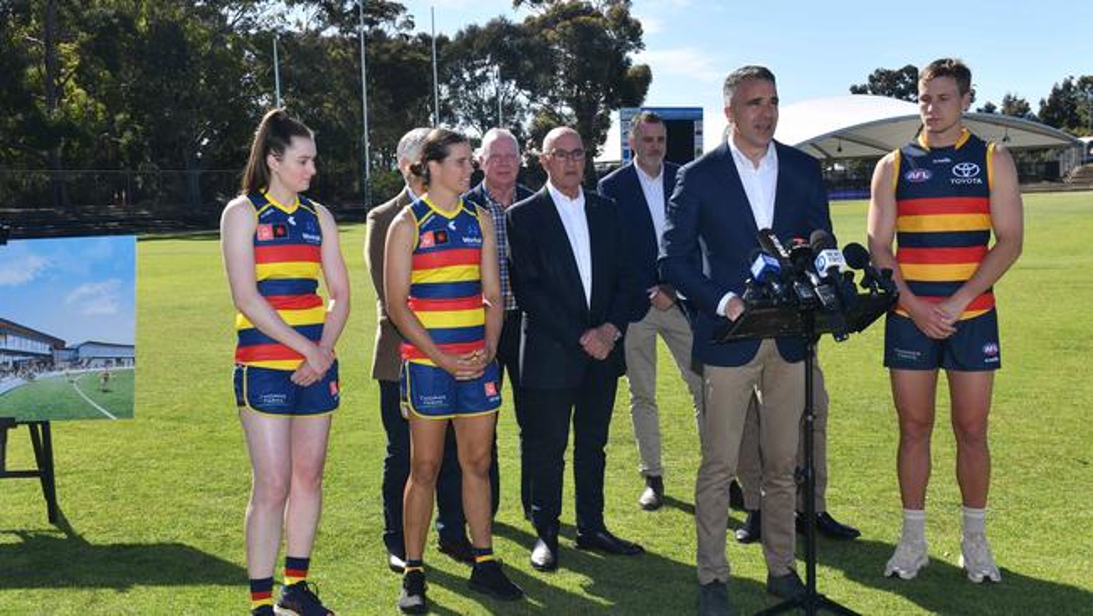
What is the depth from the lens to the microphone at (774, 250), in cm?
387.3
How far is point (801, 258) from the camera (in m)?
3.785
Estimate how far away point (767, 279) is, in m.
3.766
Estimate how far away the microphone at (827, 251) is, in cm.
372.7
